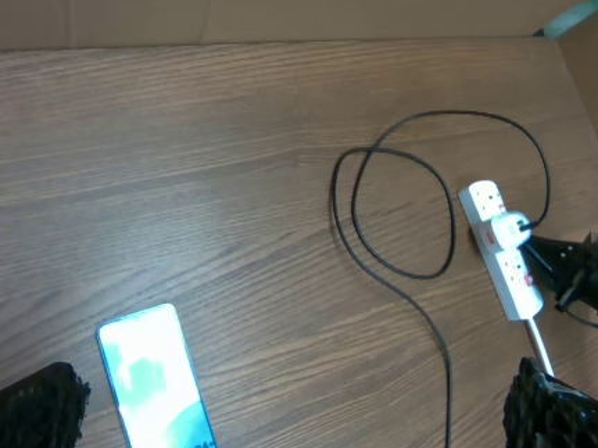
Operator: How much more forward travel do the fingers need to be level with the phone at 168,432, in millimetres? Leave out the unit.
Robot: 230
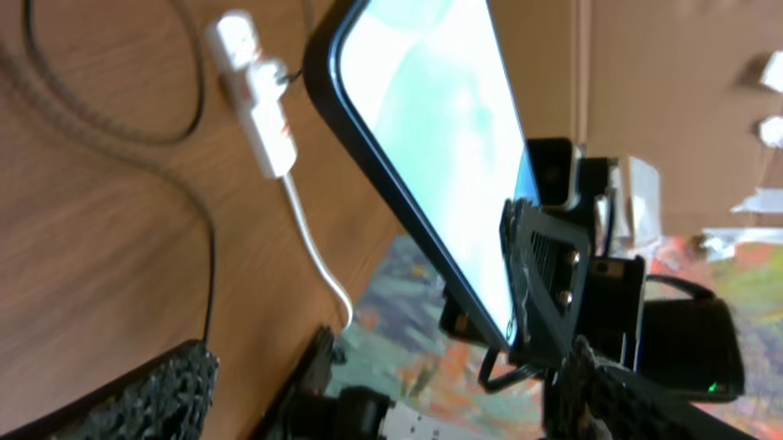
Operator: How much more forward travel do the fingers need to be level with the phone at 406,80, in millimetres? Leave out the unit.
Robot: 24
